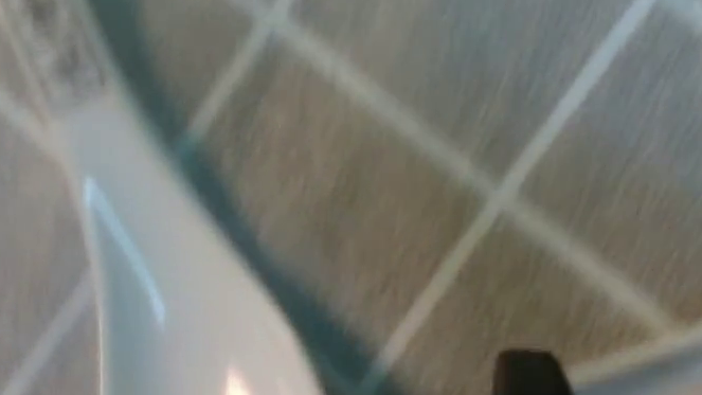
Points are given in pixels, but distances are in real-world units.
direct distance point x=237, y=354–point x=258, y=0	2.3 in
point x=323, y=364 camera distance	6.2 in
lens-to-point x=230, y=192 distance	6.3 in
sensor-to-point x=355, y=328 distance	6.2 in
